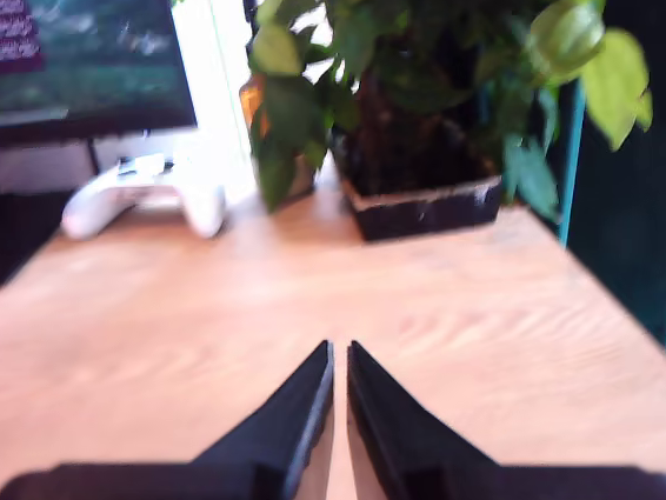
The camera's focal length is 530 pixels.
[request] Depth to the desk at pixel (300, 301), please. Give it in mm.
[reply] 390
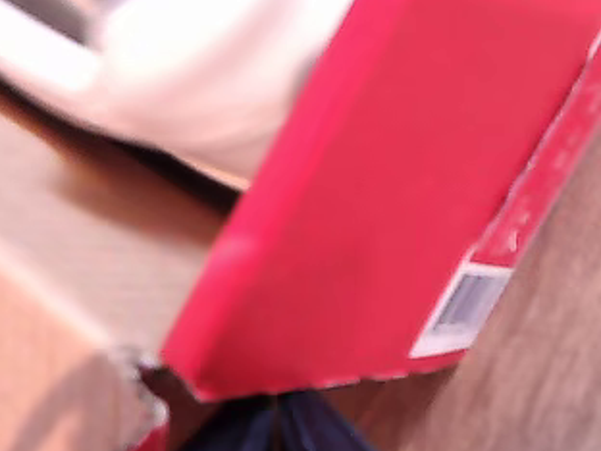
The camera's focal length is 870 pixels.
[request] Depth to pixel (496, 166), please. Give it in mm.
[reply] 140
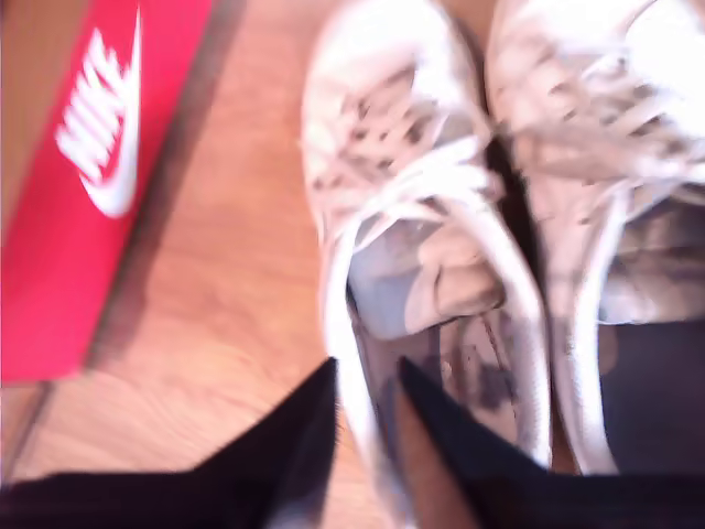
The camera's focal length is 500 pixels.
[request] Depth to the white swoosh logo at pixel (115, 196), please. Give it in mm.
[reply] 298
